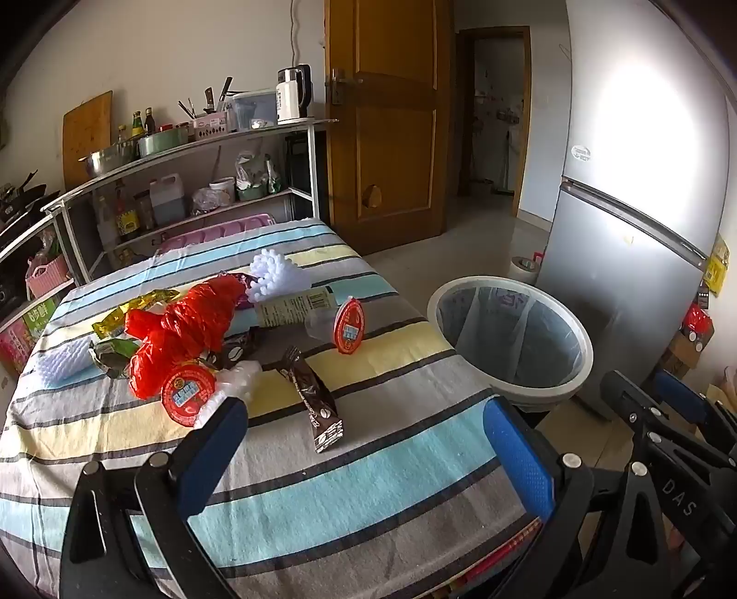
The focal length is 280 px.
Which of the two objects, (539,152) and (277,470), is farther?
(539,152)

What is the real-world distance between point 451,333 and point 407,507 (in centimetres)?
33.7

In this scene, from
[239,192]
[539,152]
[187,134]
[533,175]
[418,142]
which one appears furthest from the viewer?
[533,175]

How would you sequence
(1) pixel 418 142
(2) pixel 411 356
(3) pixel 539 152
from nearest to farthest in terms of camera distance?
(2) pixel 411 356
(1) pixel 418 142
(3) pixel 539 152

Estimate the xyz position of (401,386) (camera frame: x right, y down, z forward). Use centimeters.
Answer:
(2.8, 5.3, 21.0)

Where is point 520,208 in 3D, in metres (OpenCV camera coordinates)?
(1.435, -0.998, 2.191)

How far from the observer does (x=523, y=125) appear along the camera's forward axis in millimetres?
1749

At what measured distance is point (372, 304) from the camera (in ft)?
0.97

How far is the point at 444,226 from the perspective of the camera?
174.7 cm

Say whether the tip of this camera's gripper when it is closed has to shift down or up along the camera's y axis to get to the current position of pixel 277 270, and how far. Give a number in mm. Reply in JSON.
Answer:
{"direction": "up", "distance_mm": 69}

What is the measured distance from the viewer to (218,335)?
190mm

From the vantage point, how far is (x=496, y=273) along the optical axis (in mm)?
1391

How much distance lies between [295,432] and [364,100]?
133.0cm

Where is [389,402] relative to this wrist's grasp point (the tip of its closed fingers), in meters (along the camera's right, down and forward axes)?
(0.019, 0.027, 0.068)

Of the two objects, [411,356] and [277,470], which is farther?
[411,356]

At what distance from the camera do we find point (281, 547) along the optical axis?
0.11m

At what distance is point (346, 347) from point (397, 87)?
1.39 m

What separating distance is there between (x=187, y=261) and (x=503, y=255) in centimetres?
167.1

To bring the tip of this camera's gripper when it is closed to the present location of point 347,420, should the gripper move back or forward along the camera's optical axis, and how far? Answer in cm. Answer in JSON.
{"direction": "forward", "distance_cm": 5.6}

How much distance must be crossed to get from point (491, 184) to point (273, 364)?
348.6 centimetres

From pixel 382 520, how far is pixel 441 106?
171.3cm

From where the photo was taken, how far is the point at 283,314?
24.2cm

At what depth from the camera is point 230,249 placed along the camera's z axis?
16.68 inches

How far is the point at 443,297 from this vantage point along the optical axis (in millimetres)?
388

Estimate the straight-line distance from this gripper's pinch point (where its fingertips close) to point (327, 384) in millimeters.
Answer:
87

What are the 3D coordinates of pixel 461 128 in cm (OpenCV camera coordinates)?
(98.8, -190.9, 229.4)
